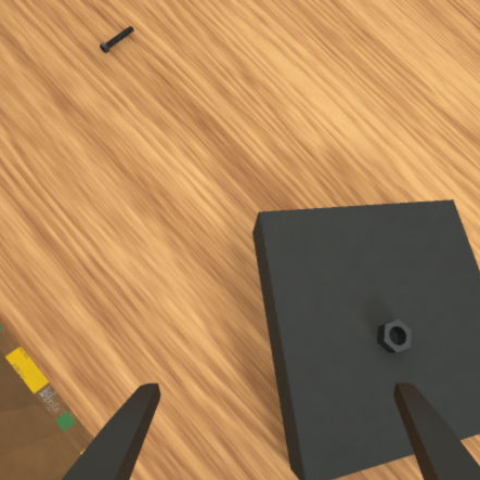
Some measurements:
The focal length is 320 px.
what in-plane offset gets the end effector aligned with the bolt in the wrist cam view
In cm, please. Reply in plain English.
About 15.0 centimeters left and 14.8 centimeters up.

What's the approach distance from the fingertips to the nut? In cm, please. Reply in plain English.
Looks like 8.2 centimeters.

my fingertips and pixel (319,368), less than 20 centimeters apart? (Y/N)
Y.

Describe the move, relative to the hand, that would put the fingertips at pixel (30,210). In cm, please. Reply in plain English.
The move is 18.3 centimeters left, 2.6 centimeters up and 14.1 centimeters forward.

